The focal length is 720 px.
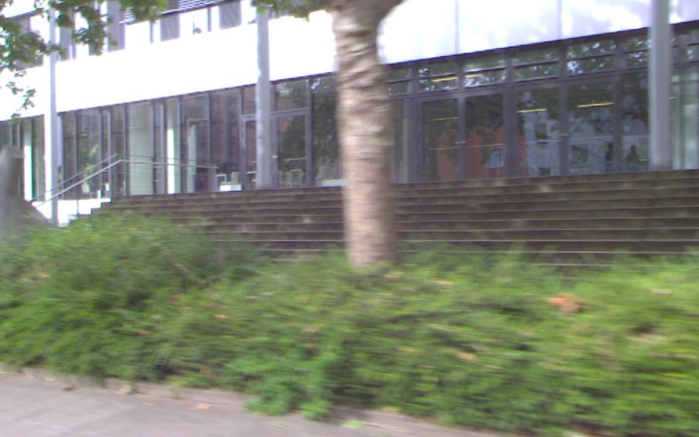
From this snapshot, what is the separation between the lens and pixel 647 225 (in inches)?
421

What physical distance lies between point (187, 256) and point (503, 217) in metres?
6.36

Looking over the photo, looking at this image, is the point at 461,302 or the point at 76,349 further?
the point at 76,349

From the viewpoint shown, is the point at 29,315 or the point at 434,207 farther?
the point at 434,207

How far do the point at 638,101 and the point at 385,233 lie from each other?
22666mm

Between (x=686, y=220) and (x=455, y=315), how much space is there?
681 centimetres

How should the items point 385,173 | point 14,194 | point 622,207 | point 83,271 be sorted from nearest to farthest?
1. point 385,173
2. point 83,271
3. point 14,194
4. point 622,207

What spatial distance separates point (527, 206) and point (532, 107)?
18071 mm

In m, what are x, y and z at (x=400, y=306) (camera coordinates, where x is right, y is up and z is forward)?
(0.35, -0.59, 4.99)

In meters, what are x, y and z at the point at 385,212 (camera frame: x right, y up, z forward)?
(0.27, 0.04, 5.45)

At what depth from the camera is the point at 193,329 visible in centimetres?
577

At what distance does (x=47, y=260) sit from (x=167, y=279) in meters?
1.34

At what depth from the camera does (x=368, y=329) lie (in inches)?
194

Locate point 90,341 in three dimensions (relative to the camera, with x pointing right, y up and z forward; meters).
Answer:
(-2.22, -1.02, 6.03)

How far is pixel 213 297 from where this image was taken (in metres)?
6.20

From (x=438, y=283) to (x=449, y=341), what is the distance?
53cm

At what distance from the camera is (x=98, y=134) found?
30726 millimetres

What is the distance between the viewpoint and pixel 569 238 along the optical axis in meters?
10.9

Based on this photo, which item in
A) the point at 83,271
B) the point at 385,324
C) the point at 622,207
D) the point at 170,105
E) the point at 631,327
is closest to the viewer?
the point at 631,327

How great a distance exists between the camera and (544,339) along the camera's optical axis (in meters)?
4.69

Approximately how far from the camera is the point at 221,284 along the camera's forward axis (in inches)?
268

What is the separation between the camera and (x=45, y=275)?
21.9 feet

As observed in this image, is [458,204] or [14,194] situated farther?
[458,204]
